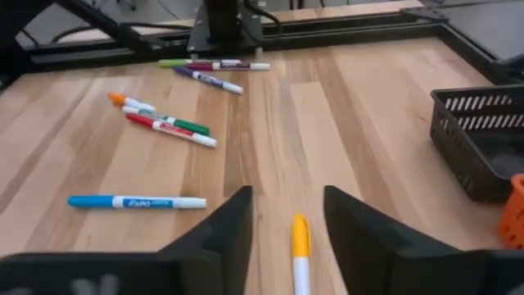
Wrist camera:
Question: To point the jaws dead-on at the yellow-capped marker at (300, 229), how much should they move horizontally and vertically in the gripper's frame?
Answer: 2.2 cm right; 8.9 cm down

Question: Which side of the fingers is the black bin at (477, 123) on, and how far over?
Answer: 21.9 cm right

Question: In which direction and by how much should the end effector translate sideways to align with the blue marker at (97, 201)?
Answer: 17.0 cm left

Question: For alignment with the red marker at (157, 125), what lateral step should the arm take?
Answer: 13.9 cm left

Question: I want to point straight at the blue marker at (97, 201). In my camera view, up or down?
Answer: down

Question: how far in front of the tool tip is the red marker at (157, 125), along the approach
Answer: ~21.7 cm

